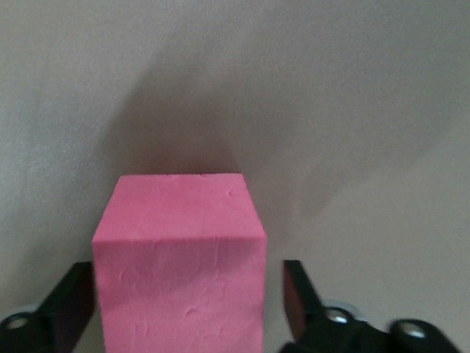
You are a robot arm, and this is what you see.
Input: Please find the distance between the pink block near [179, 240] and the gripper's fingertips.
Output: The pink block near [179, 240] lies roughly 2.2in from the fingertips.
